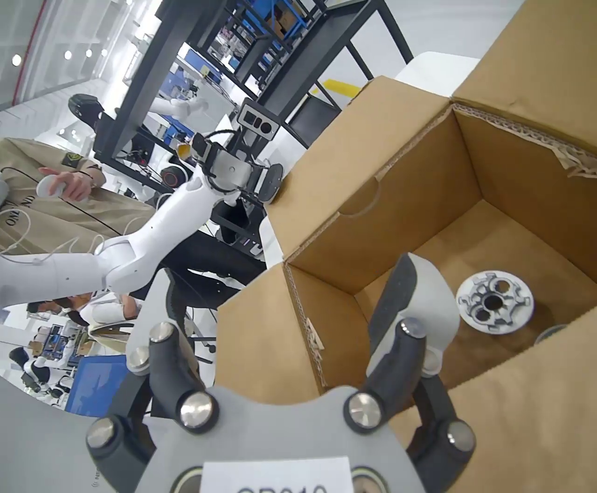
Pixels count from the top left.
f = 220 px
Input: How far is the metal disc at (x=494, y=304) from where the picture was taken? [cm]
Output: around 20.0cm
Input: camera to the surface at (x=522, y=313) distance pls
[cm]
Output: around 18.4cm
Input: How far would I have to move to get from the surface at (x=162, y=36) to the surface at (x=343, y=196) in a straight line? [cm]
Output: around 56.6cm
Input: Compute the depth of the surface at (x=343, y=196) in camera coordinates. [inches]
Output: around 9.7in
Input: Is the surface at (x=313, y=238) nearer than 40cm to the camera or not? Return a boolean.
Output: true
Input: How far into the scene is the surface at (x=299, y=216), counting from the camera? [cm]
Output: around 29.0cm
